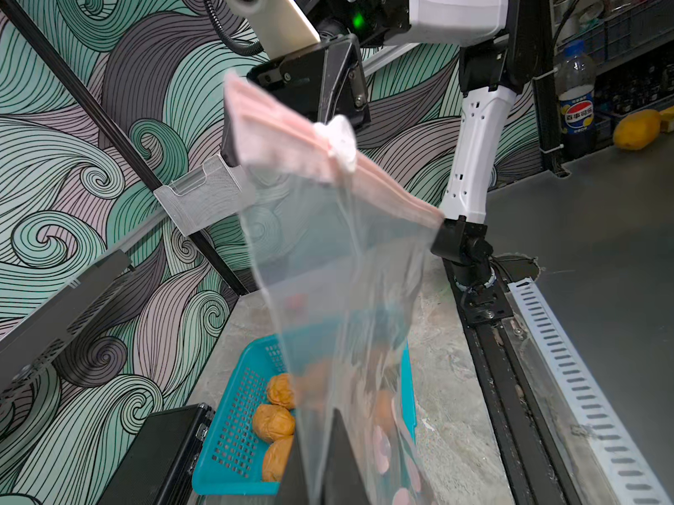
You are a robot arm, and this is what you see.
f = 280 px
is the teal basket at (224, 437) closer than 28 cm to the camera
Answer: Nope.
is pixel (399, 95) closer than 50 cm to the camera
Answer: Nope.
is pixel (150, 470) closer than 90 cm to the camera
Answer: Yep.
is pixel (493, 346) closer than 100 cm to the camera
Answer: Yep.
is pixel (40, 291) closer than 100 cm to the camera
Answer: Yep.
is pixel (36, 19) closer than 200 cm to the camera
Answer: Yep.
